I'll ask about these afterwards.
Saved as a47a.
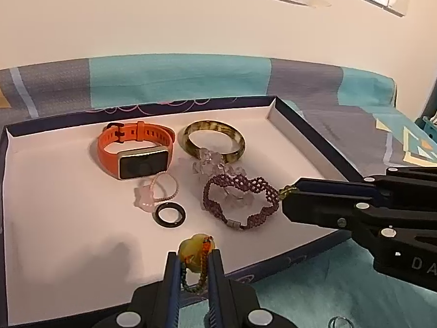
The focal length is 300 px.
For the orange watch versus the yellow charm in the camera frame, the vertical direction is up.
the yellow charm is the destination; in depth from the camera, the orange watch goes closer
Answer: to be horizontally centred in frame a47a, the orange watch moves right.
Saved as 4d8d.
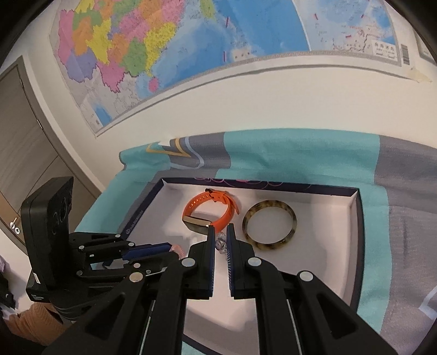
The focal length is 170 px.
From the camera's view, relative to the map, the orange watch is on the right.
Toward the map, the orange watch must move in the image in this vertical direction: up.
